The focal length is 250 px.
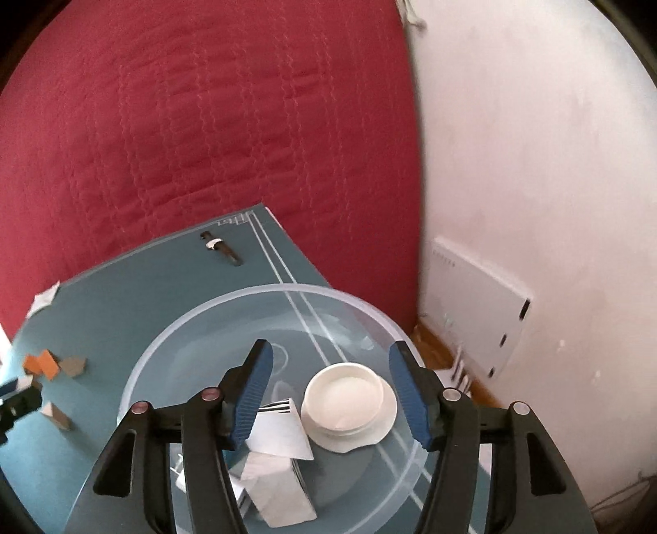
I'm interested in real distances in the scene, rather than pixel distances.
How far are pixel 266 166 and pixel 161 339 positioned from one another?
487mm

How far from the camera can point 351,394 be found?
153mm

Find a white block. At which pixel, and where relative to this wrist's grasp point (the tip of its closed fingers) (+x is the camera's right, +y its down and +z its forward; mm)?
(283, 436), offset (-27, 51, -8)

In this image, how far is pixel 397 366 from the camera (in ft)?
0.343

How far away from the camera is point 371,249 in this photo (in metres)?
0.781

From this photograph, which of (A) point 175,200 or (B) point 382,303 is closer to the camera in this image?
(A) point 175,200

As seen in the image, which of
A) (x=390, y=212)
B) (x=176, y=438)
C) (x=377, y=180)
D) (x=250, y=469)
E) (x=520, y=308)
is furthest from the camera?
(x=390, y=212)

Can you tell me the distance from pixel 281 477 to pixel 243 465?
0.031m

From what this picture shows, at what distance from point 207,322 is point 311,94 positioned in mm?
568

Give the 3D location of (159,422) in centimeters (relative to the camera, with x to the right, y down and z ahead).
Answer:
(-5.7, 4.8, 6.1)

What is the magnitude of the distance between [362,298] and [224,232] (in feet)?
1.748

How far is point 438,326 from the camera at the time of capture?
0.910 metres

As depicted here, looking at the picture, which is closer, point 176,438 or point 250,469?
point 176,438

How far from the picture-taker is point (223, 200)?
54.8cm

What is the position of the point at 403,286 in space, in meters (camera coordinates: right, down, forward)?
(0.277, 0.026, 0.925)

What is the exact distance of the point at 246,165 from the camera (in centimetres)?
53.1

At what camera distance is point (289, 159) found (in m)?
0.563

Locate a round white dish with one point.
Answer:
(345, 394)

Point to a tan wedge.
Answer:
(57, 415)

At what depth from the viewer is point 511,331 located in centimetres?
57.1
